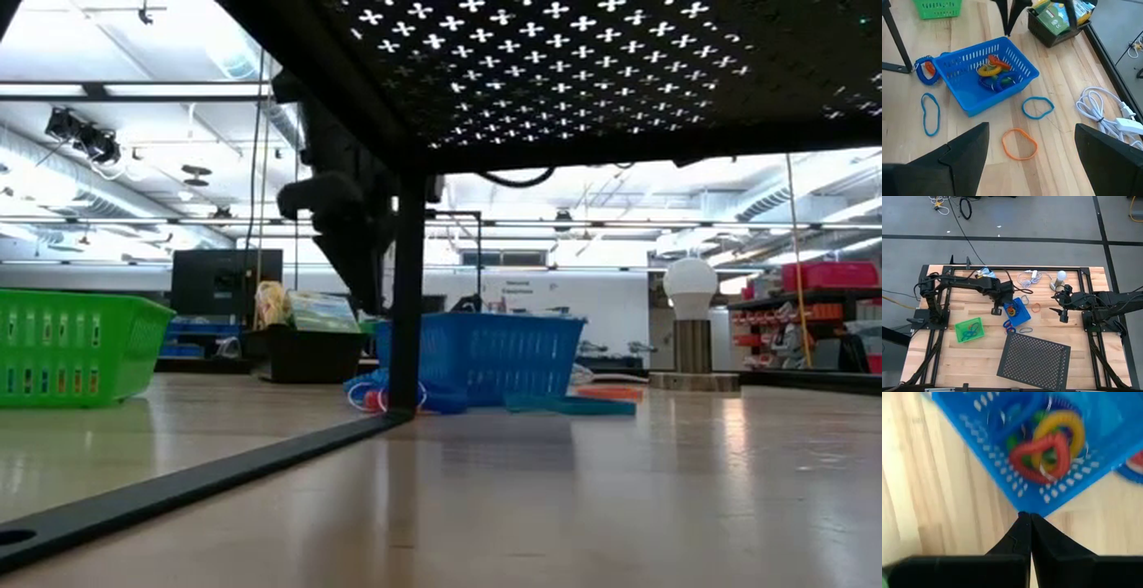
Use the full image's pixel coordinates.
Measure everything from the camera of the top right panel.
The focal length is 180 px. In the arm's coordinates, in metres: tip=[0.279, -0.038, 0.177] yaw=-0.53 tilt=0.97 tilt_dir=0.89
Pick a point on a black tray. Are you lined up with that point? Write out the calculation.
Black tray: pixel (1056, 22)
Spot straight below the gripper: (998, 181)
Error right in the image ~ 0.106 m
Error up in the image ~ 0.340 m
Image right, in the arm's axes = (cos(yaw), sin(yaw)) = (cos(-0.53), sin(-0.53)) = (0.863, -0.506)
Image up, in the arm's axes = (-sin(yaw), cos(yaw)) = (0.506, 0.863)
Move = error right * image right + error up * image up = 0.106 * (0.863, -0.506) + 0.340 * (0.506, 0.863) = (0.264, 0.240) m
Goal = tip + move = (0.279, -0.038) + (0.264, 0.240) = (0.543, 0.202) m
Distance to move = sqrt(0.264**2 + 0.240**2) = 0.357 m
Lined up (within 0.02 m)? 0.357 >= 0.02, so no
